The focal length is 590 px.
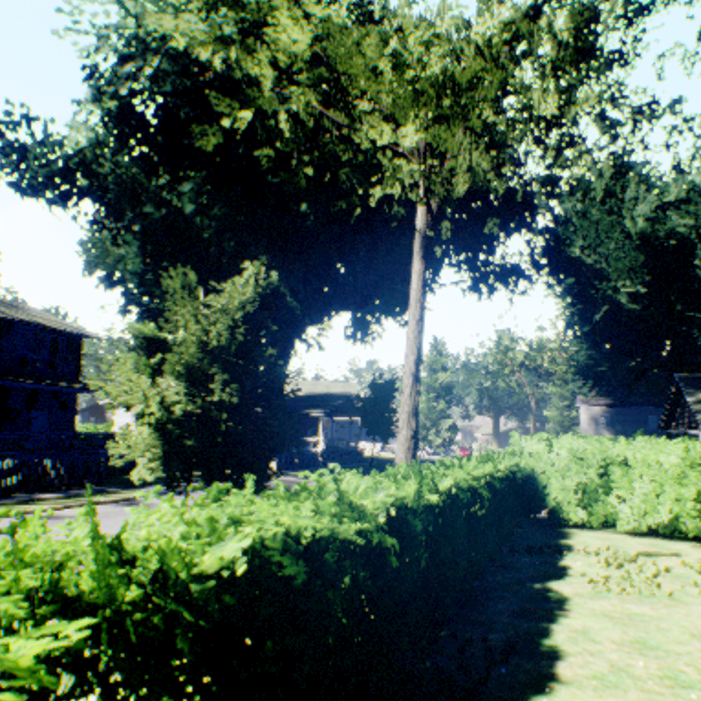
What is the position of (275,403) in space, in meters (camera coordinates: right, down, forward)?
(-1.11, 0.87, 9.45)

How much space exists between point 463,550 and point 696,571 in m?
6.39

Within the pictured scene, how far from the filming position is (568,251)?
44030mm

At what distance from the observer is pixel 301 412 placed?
58937 millimetres

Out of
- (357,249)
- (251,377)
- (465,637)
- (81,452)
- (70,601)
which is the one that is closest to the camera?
(70,601)

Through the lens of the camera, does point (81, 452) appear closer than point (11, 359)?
Yes

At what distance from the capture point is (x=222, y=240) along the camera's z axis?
108ft

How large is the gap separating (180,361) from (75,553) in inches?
236

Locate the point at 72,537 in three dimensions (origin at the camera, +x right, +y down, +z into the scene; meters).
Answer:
(-1.50, 1.05, 3.43)

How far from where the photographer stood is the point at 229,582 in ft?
10.4

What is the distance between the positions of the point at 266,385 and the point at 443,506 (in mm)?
3650

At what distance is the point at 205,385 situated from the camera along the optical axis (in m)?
9.94

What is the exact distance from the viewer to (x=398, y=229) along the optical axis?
1561 inches

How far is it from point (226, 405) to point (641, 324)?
148ft

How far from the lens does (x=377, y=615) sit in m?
5.37

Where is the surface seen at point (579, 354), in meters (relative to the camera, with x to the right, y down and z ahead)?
(22.51, 0.41, 54.72)

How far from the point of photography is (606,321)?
5061 cm

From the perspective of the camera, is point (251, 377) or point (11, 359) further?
point (11, 359)

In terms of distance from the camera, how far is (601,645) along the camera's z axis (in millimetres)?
7278

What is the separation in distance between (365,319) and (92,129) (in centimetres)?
2619

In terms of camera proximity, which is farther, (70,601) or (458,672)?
(458,672)

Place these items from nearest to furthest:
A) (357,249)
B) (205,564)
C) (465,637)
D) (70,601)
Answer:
(70,601), (205,564), (465,637), (357,249)

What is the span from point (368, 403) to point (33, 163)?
27341 mm
